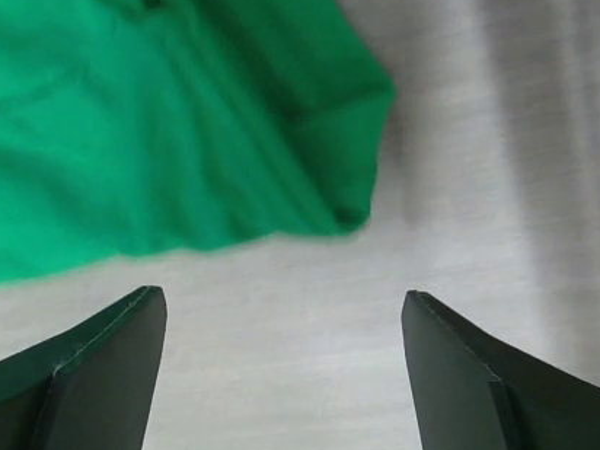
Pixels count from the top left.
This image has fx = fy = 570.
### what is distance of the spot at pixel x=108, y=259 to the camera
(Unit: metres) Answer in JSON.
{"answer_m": 0.195}

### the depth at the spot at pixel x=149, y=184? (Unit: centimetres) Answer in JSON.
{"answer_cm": 17.6}

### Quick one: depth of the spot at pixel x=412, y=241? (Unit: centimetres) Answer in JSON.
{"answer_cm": 17.7}

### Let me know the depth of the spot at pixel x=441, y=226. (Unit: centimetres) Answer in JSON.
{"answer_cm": 17.3}

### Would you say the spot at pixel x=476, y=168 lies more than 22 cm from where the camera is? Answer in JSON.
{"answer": false}

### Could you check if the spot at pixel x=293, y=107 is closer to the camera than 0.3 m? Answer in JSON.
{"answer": true}

